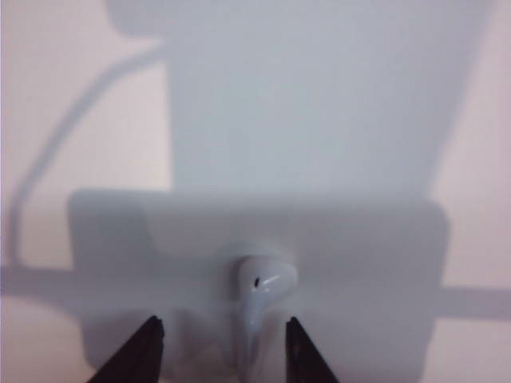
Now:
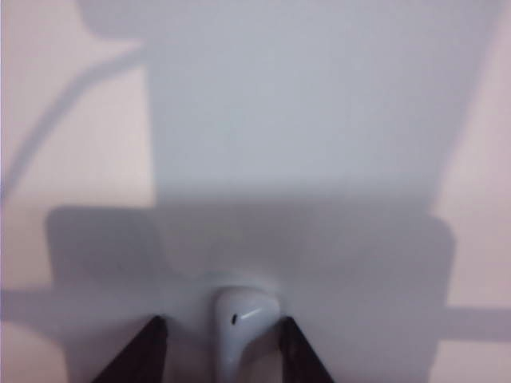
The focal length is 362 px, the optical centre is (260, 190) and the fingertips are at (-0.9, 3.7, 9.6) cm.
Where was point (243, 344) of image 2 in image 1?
[264, 308]
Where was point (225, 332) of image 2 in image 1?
[248, 294]
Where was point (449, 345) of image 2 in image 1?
[445, 323]
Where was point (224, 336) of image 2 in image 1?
[247, 299]
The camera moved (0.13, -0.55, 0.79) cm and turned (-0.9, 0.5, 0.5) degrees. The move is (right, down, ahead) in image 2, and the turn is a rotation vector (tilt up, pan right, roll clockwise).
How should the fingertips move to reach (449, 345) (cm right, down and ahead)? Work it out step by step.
In image 1: (445, 323)
Lens distortion: small
Corrected for the turn = (445, 323) rotated by (0.9, -0.5, -0.5) degrees = (441, 314)
Disparity in y = 314 − 345 = -31 px
Pixels from centre = 314 − 190 = 124 px
Depth = (focal length × move down − pixels from centre × move ahead) ÷ disparity = (362 × (-0.55) − 124 × 0.79) ÷ (-31) = (-199.1 − 97.96) ÷ (-31) = -297.06 ÷ (-31) = 9.6 cm
Right of the camera = (x − centre x) × depth ÷ focal length = (449 − 260) × 9.6 ÷ 362 = 5.0 cm
Down from the camera = (y − centre y) × depth ÷ focal length = (345 − 190) × 9.6 ÷ 362 = 4.1 cm
From the fingertips = (right, down, depth) − fingertips = (5.0, 4.1, 9.6) − (-0.9, 3.7, 9.6) = (5.9, 0.4, 0.0) cm
Is that point where the fingertips would close? no
